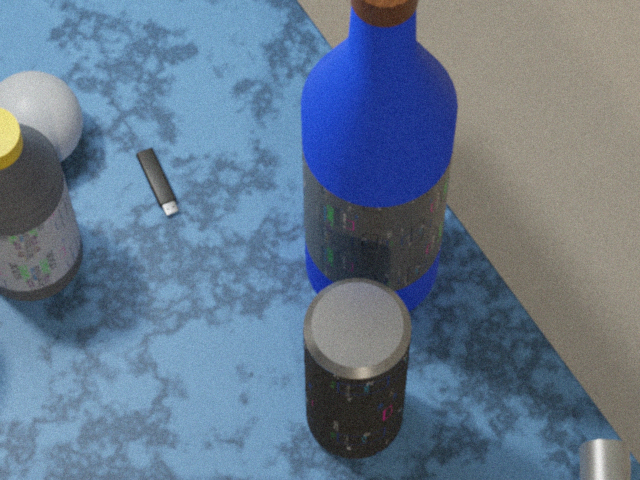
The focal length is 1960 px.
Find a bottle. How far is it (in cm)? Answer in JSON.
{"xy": [377, 154], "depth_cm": 92.3}
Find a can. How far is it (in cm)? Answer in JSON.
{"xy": [356, 367], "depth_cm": 94.7}
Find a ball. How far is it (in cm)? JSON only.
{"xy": [44, 107], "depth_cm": 109.7}
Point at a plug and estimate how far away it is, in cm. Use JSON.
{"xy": [157, 181], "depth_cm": 113.2}
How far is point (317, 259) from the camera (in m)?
1.06
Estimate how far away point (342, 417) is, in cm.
100.3
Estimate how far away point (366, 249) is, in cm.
101.1
